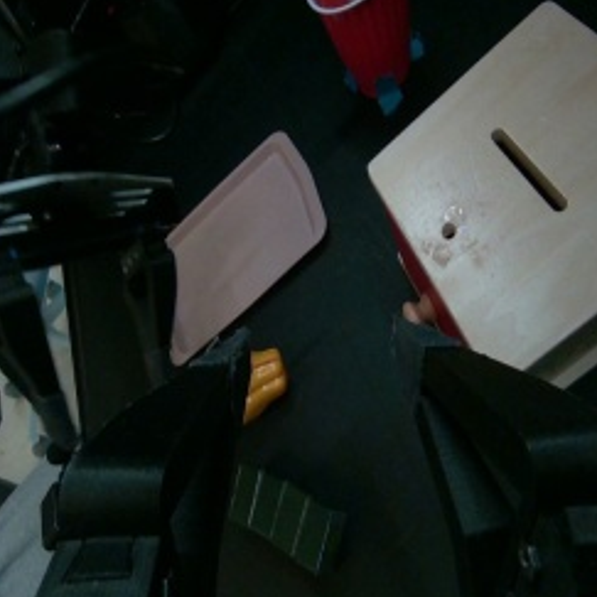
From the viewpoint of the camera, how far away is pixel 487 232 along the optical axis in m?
0.242

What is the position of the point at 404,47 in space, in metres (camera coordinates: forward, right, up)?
(0.438, 0.121, 0.215)

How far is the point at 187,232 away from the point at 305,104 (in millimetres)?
213

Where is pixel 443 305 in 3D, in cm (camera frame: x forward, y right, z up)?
(24.7, 9.3, -0.4)

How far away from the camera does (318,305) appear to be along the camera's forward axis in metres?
0.418

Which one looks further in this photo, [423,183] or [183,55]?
[183,55]

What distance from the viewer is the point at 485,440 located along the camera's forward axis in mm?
86

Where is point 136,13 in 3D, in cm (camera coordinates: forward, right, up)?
(61.4, -26.0, 34.2)

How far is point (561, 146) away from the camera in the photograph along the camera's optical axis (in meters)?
0.238

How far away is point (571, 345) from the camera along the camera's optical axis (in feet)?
0.737

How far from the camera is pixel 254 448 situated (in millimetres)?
396

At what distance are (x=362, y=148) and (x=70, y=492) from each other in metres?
0.438

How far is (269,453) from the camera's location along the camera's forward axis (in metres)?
0.387

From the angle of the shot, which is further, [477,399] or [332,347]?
[332,347]

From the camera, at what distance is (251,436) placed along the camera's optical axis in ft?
1.318

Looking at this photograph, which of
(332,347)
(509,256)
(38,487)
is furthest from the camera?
(38,487)

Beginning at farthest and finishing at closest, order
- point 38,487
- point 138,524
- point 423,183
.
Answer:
point 38,487
point 423,183
point 138,524

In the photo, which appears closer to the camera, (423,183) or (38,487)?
(423,183)

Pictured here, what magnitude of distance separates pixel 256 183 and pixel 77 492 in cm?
47.2

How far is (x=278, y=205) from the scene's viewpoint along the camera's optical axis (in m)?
0.488

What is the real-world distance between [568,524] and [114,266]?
2.118 feet

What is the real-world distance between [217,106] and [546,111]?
49.9 cm

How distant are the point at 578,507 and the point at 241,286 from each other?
0.422 meters
